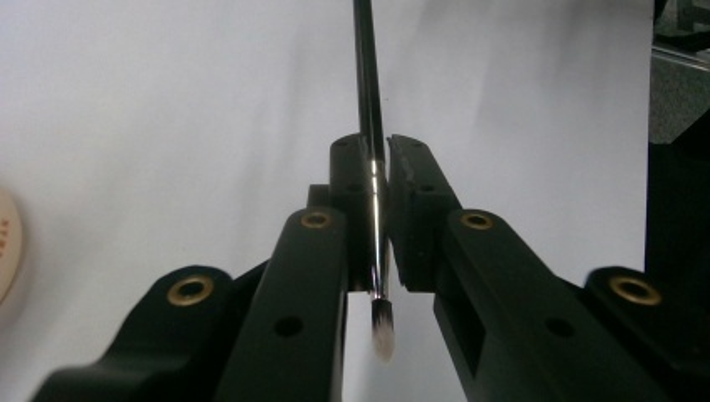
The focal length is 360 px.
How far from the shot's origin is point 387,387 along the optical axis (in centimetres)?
16.0

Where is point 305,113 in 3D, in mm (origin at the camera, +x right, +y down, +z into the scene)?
(-29, -52, 214)

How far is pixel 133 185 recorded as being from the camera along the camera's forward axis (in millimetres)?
191

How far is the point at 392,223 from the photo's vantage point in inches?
4.00

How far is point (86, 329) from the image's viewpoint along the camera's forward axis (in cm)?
16.3

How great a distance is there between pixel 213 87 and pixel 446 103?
0.463 feet

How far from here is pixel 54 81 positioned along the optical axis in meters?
0.215

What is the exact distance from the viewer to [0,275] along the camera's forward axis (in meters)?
0.156

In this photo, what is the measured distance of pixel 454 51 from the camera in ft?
0.782

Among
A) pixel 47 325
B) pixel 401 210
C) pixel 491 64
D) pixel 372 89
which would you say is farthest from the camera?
pixel 491 64

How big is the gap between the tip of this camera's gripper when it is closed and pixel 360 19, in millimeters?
70

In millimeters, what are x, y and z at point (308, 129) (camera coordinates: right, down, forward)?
(-27, -41, 209)

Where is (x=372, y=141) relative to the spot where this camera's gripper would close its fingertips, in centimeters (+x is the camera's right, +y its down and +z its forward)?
(0.1, -1.5, 1.0)

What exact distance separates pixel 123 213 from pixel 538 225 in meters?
0.217

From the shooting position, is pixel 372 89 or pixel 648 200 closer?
pixel 372 89

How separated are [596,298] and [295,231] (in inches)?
2.24

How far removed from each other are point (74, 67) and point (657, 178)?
43.3 cm

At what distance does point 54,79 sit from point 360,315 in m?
0.226

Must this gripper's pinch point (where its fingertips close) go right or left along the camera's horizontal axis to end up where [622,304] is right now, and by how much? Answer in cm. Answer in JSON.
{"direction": "right", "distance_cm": 4.0}

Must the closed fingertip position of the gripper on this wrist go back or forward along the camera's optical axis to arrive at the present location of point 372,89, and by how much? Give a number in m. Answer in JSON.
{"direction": "forward", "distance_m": 0.020}

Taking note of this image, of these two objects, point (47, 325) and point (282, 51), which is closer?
point (47, 325)

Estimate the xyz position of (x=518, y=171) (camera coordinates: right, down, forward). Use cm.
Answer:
(9.2, -1.7, 20.6)

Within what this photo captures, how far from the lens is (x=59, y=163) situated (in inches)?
7.65

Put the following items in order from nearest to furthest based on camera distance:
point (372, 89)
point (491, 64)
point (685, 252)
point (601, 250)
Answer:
point (372, 89) → point (601, 250) → point (491, 64) → point (685, 252)

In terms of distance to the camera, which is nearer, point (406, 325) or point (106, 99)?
point (406, 325)

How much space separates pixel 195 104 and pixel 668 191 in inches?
14.23

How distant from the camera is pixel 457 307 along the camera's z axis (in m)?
0.081
